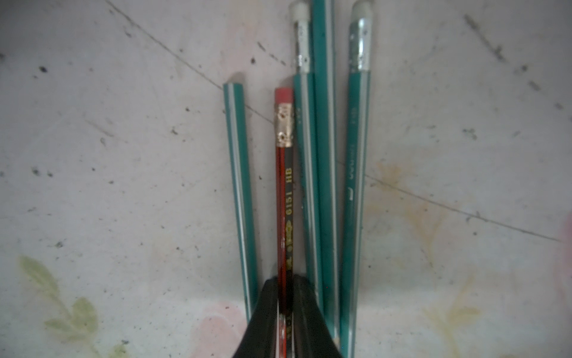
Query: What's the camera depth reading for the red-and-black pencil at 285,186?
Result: 8.0 cm.
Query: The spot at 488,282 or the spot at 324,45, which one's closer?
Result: That would be the spot at 324,45.
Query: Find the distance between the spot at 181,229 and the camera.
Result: I'd estimate 9.3 cm.
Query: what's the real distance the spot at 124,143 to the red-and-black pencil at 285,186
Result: Estimated: 7.0 cm.
